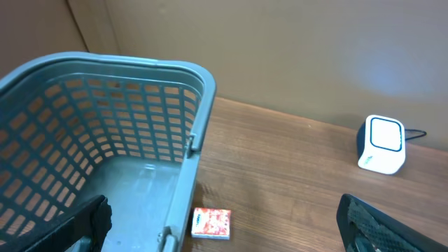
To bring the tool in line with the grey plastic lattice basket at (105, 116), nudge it left.
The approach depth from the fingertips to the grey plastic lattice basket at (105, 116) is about 13.3 inches.
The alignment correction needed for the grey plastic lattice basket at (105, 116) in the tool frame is 9.3 inches left and 4.2 inches down.
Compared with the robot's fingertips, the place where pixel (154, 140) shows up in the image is higher.
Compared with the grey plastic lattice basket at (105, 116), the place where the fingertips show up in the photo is lower.
